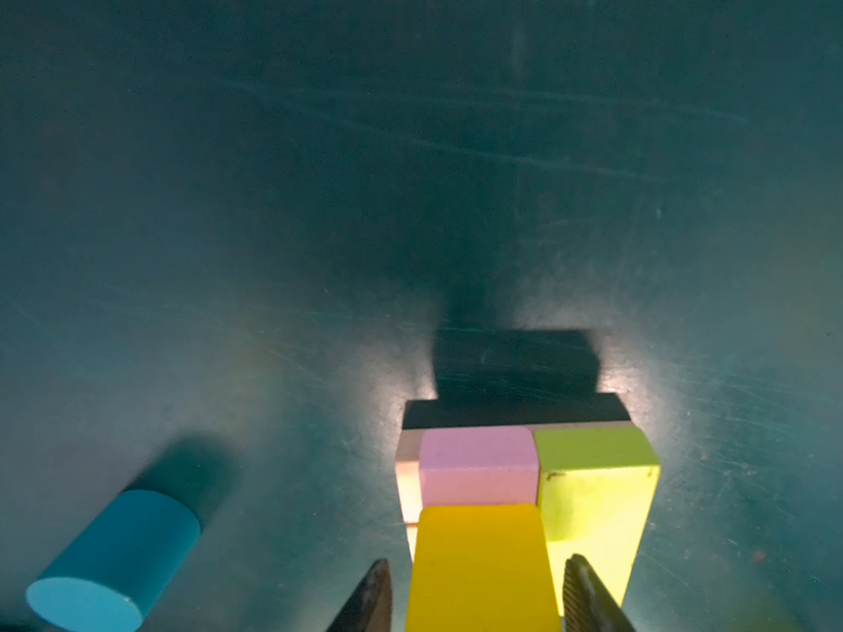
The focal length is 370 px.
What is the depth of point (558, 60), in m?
0.077
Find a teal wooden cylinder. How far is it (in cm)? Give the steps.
Position in the image: (95, 593)
Edge pixels: (82, 531), (155, 602)
Size in the image = sqrt((155 - 82)^2 + (602 - 531)^2) = 102 px
Actual size ≈ 3.1 cm
Distance from the camera = focal length * actual size / size in the image = 370 * 3.1 / 102 = 11.2 cm
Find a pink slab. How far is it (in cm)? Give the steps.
Position in the image: (478, 466)
Edge pixels: (419, 467), (538, 464)
Size in the image = sqrt((538 - 419)^2 + (467 - 464)^2) = 119 px
Actual size ≈ 2.9 cm
Distance from the camera = focal length * actual size / size in the image = 370 * 2.9 / 119 = 9.0 cm
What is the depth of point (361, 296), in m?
0.099
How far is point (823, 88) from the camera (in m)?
0.080
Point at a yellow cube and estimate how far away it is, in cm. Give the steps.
Position in the image: (482, 609)
Edge pixels: (411, 581), (550, 581)
Size in the image = 550 - 411 = 139 px
Actual size ≈ 3.0 cm
Distance from the camera = focal length * actual size / size in the image = 370 * 3.0 / 139 = 8.0 cm
